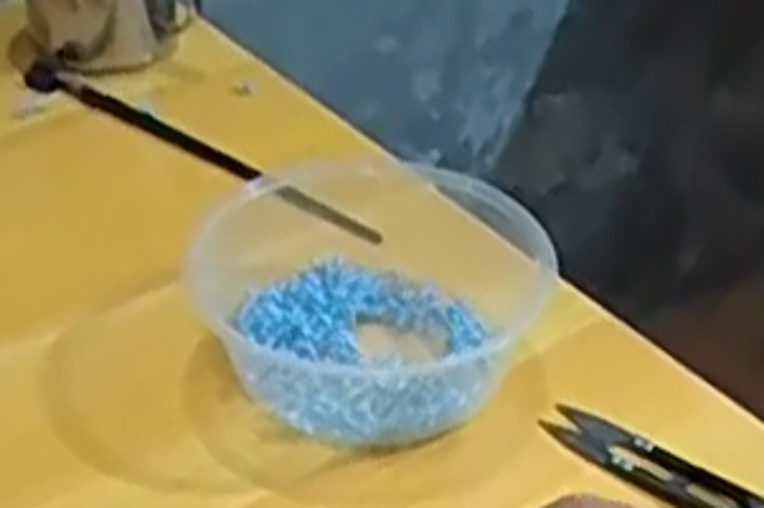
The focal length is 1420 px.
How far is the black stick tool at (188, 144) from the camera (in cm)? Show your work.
Edge pixels: (24, 68), (378, 244)
Physical span across the view ≈ 19.8 cm
Apparent span = sqrt((378 - 24)^2 + (244 - 68)^2) = 395 px
Depth = focal length * physical span / apparent span = 1420 * 19.8 / 395 = 71.2 cm
